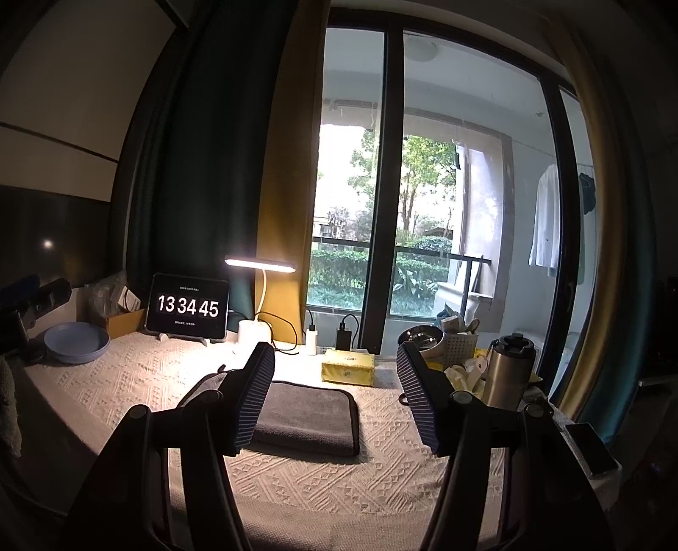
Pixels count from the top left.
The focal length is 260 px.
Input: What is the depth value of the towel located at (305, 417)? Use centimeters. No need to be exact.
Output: roughly 40cm
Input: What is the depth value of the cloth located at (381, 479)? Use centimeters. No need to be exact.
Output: roughly 27cm
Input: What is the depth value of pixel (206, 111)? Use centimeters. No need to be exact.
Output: roughly 62cm
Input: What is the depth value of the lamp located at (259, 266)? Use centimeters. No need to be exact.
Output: roughly 56cm
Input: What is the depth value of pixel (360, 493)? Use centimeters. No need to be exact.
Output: roughly 24cm
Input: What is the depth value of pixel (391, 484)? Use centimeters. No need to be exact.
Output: roughly 26cm
